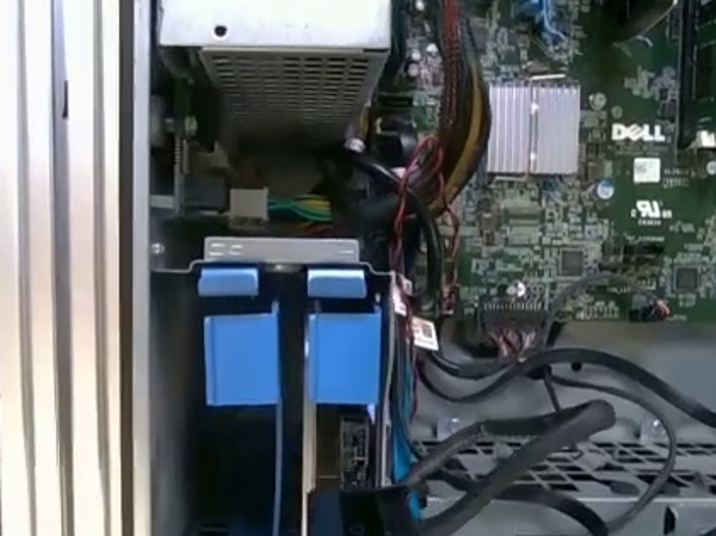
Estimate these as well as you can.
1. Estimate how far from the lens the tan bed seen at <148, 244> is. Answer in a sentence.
I'd need a view that shows the tan bed, and this one doesn't.
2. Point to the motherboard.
<609, 152>
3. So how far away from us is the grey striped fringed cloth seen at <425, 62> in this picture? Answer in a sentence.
There isn't a grey striped fringed cloth in this view.
